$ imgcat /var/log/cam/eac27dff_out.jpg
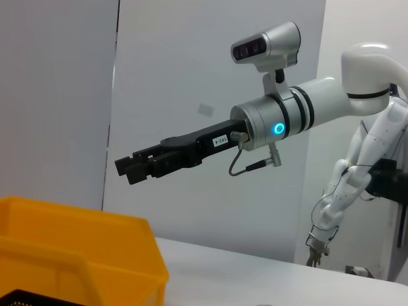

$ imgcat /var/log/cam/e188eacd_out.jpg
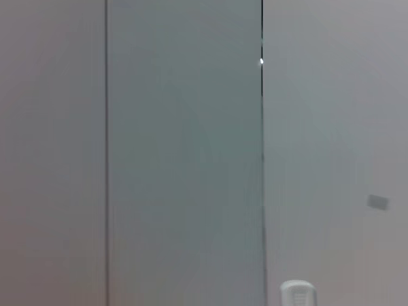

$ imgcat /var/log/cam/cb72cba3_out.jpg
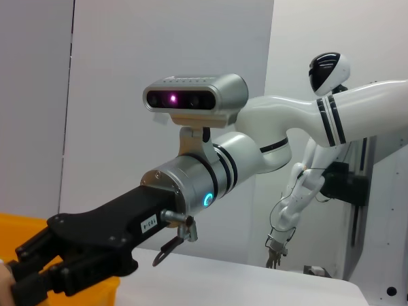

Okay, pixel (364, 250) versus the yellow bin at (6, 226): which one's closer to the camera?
The yellow bin at (6, 226).
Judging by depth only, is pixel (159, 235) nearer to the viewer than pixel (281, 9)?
Yes.
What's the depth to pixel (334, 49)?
2.64 m.
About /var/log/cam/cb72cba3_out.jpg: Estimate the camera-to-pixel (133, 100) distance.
0.85 m.
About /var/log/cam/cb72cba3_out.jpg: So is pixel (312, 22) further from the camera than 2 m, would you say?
Yes.
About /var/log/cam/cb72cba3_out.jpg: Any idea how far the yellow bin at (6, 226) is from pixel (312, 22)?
2.50 m.
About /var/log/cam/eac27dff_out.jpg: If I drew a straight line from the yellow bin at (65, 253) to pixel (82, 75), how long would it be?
0.46 m.
